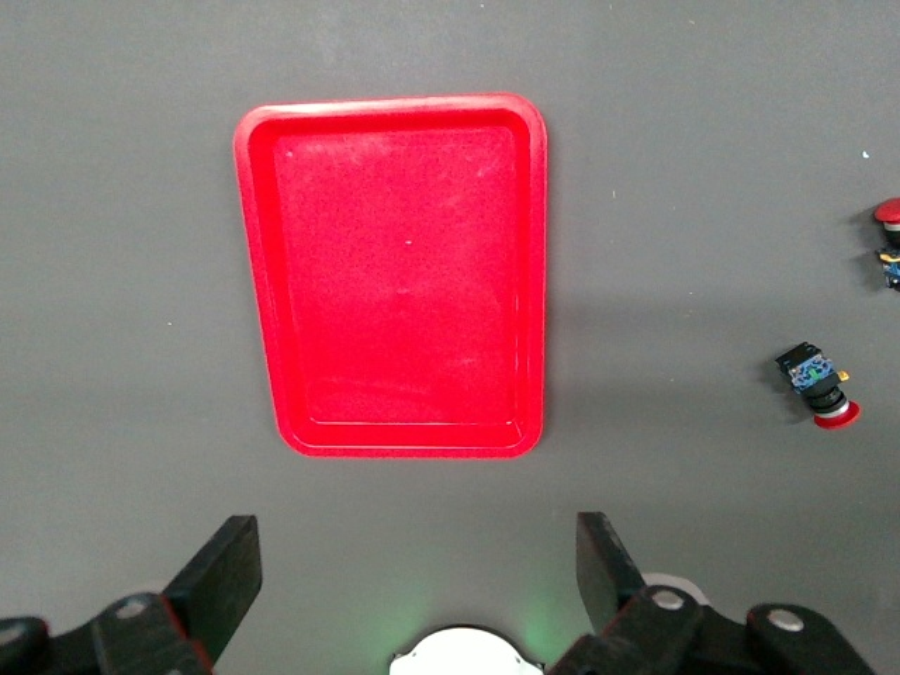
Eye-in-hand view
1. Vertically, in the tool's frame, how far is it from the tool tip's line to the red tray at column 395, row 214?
A correction of 15.0 centimeters up.
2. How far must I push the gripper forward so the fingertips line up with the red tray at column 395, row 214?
Around 34.8 centimeters to go.
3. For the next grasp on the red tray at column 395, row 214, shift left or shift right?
Pretty sure it's left.
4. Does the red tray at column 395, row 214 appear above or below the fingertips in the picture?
The red tray at column 395, row 214 appears above the fingertips in the picture.
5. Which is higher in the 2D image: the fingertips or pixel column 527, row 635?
The fingertips are higher in the 2D image.
